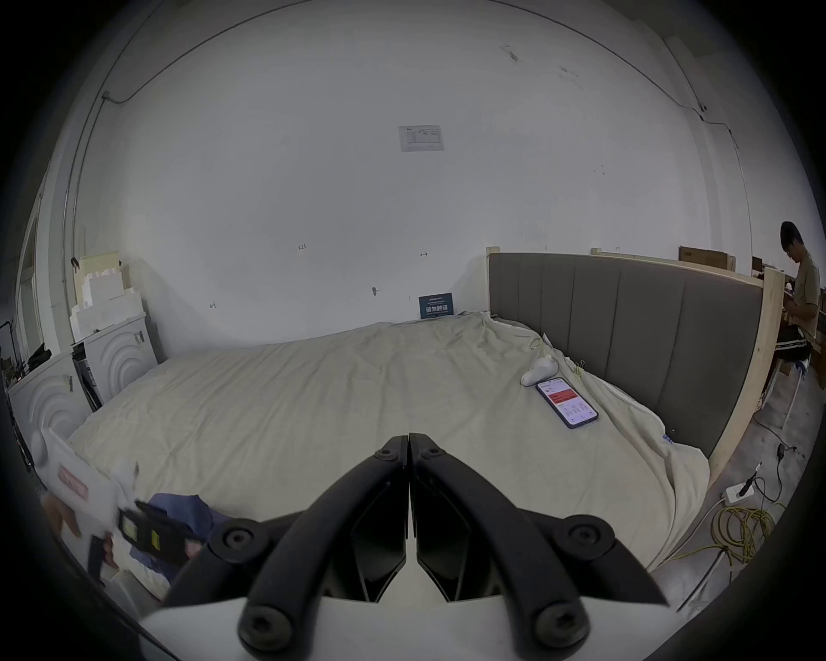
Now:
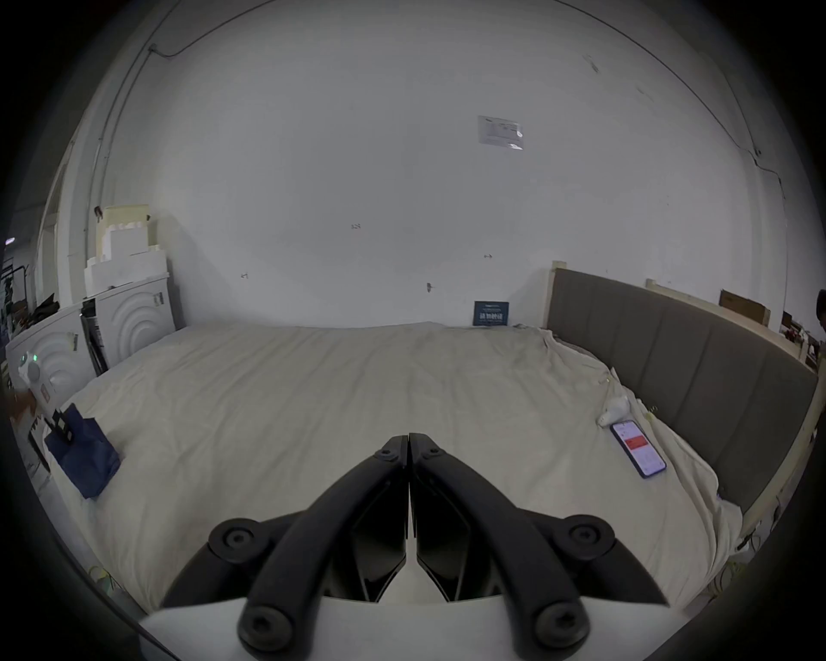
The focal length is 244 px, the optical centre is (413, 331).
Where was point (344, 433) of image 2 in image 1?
[295, 415]
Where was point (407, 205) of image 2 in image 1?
[345, 221]
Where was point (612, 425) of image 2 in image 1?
[537, 383]
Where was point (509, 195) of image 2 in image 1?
[436, 195]
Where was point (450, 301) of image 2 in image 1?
[397, 300]
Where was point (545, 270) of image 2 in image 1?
[481, 257]
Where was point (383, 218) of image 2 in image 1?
[325, 236]
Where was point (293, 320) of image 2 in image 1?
[261, 339]
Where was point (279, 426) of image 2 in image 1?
[246, 418]
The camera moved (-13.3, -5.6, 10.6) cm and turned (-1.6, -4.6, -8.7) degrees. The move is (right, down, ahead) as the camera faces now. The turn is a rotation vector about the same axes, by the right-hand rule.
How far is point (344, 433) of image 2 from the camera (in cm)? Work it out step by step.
Match in image 1: (295, 415)
Lens distortion: too large to triangulate
Depth ~ 45.0 cm
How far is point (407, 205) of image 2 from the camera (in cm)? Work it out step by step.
Match in image 1: (345, 221)
Lens distortion: too large to triangulate
Depth ~ 99.3 cm
